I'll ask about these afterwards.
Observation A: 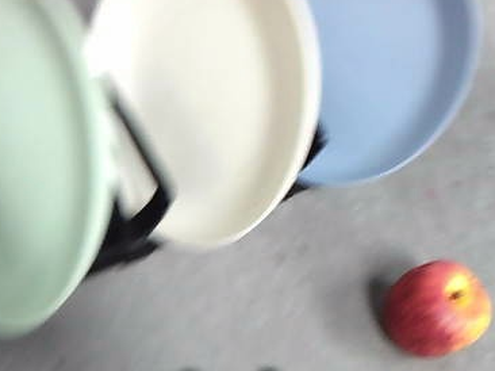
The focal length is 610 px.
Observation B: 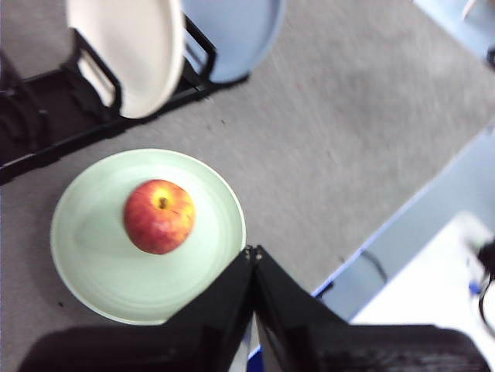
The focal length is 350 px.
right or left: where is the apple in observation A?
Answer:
right
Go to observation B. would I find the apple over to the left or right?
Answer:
left
